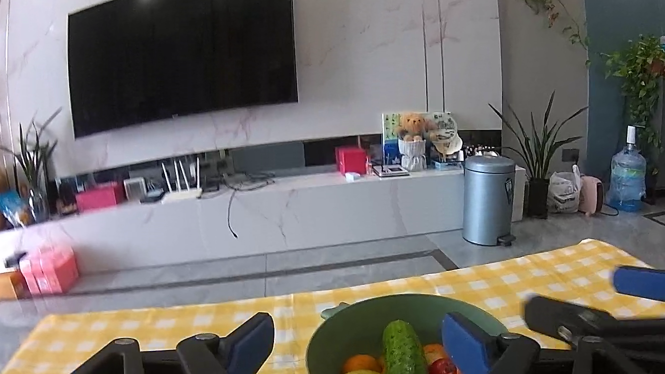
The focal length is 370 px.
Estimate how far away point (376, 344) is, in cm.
40.4
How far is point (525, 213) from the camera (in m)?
2.04
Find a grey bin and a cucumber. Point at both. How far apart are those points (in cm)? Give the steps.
Grey bin: at (487, 174), depth ≈ 160.1 cm
Cucumber: at (407, 368), depth ≈ 28.7 cm
Difference in the image plane ≈ 65.4 cm
Depth difference = 160.1 − 28.7 = 131.4 cm
Total distance = √(difference in the image plane² + depth difference²) = √(65.4² + 131.4²) = 146.8 cm
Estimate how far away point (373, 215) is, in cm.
179.0
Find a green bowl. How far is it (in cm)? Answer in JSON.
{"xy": [351, 330], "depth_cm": 38.9}
